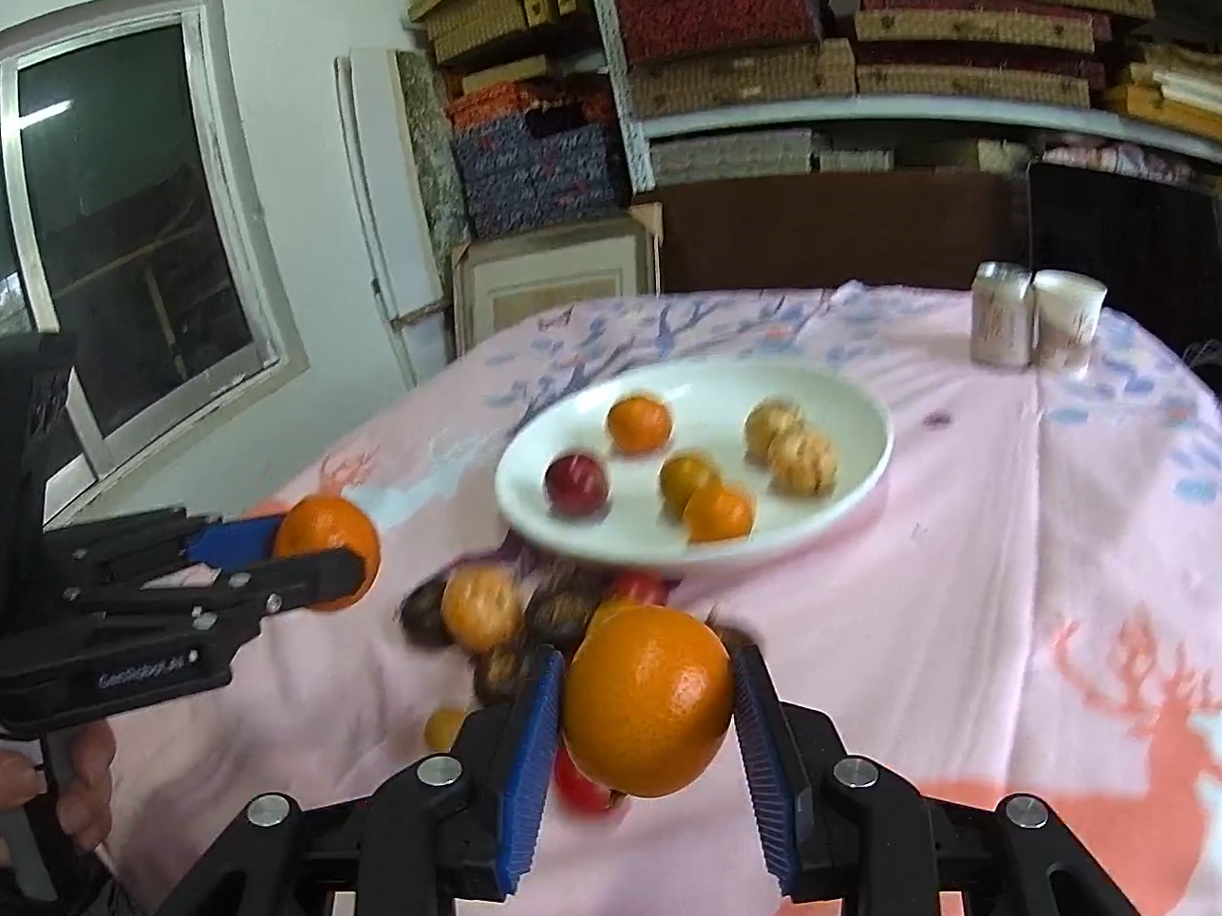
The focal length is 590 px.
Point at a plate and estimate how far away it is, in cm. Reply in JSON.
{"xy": [712, 396], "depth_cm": 46.2}
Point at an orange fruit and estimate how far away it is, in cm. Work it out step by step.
Location: (648, 679)
Edge pixels: (567, 670), (726, 730)
Apparent size = √((726 - 567)² + (730 - 670)²) = 170 px
Real size ≈ 3.4 cm
Distance from the camera = focal length × real size / apparent size = 590 × 3.4 / 170 = 11.8 cm
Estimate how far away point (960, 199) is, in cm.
98.0
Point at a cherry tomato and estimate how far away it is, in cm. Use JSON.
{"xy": [633, 585], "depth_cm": 27.9}
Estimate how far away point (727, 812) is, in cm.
19.3
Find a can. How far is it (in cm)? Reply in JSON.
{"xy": [1003, 289], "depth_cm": 42.5}
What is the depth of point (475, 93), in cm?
134.8
